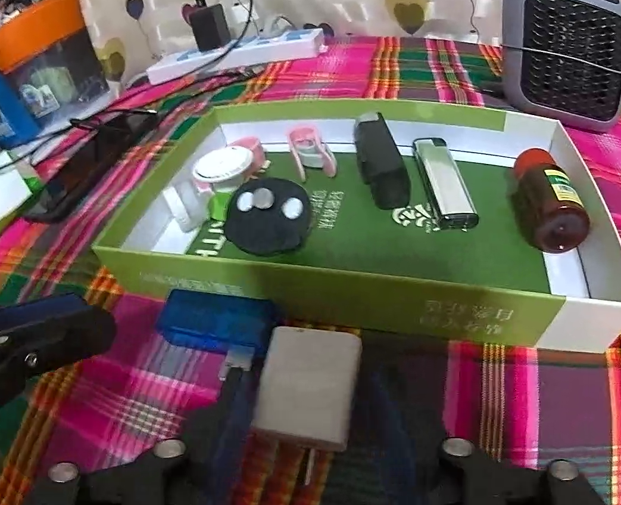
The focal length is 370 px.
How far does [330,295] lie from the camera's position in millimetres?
133

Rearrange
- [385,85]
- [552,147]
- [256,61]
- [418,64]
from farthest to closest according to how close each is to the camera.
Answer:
[256,61]
[418,64]
[385,85]
[552,147]

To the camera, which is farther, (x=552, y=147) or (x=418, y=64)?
(x=418, y=64)

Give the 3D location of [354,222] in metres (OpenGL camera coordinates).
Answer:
(0.023, 0.016, -0.189)

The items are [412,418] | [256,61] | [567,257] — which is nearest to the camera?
[412,418]

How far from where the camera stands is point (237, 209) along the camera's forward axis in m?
0.18

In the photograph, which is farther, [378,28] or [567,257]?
[378,28]

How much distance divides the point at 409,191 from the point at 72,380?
0.20m

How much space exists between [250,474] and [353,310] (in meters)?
0.07

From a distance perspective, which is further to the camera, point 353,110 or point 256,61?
point 256,61

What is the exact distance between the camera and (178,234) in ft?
0.67

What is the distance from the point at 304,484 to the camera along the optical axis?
0.11 m

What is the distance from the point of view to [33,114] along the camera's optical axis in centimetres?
46.6

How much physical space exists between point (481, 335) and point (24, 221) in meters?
0.37

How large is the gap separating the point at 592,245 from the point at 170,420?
20.6 centimetres

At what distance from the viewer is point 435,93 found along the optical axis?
0.960ft

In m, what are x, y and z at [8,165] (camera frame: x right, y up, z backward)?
(-0.303, 0.096, -0.269)

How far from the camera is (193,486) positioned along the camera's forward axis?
0.06m

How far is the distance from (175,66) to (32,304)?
0.43 metres

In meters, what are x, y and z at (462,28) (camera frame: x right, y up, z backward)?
(0.216, 0.326, -0.422)

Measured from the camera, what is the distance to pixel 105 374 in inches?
5.80

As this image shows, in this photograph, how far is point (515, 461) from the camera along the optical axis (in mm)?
99

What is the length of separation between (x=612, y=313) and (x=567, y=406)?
0.04 meters
